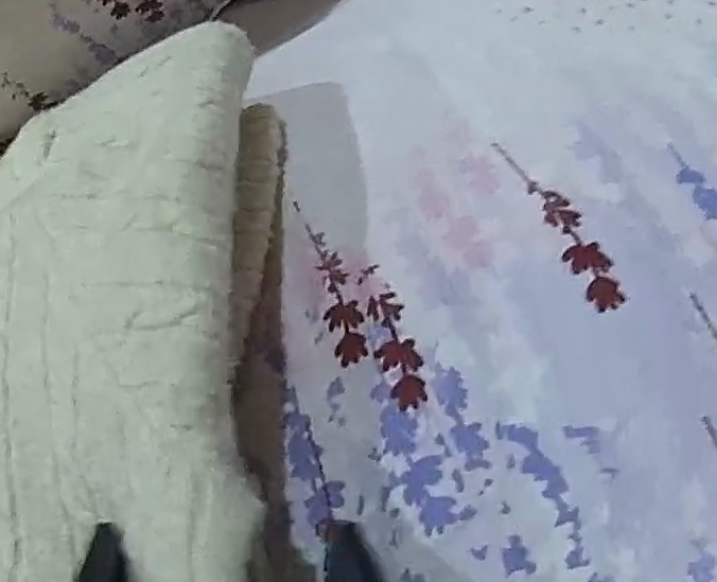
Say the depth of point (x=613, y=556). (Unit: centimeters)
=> about 10.7 centimeters
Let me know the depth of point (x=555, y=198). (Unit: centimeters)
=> about 15.7 centimeters
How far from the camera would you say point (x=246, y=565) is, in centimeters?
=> about 10.5 centimeters
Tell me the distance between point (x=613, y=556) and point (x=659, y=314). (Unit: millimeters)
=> about 52 millimeters
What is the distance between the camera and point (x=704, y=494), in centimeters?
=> about 10.7 centimeters
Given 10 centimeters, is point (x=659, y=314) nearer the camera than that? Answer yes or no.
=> no
